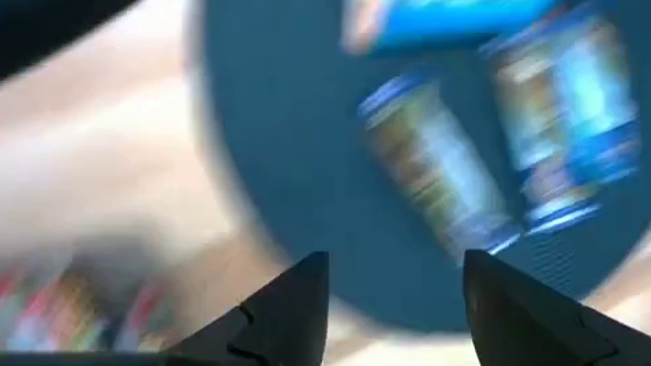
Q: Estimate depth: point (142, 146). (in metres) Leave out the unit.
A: 0.239
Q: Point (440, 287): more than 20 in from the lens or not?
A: no
